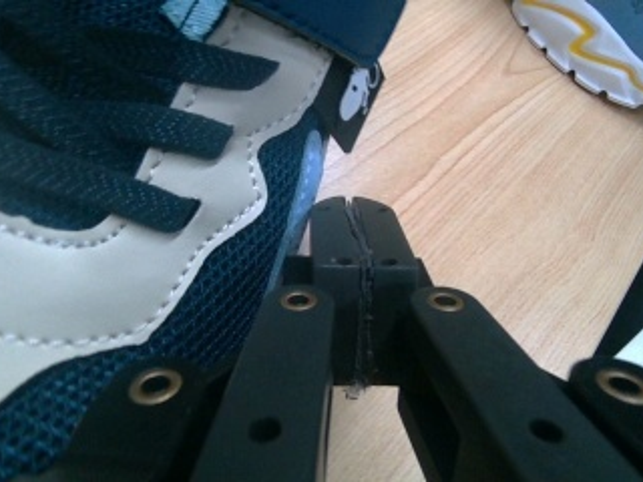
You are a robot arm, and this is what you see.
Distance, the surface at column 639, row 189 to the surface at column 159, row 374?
Approximately 23.0 cm.
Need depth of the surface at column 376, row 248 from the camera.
Estimated at 9.0 cm.
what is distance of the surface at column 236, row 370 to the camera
6.0 cm.
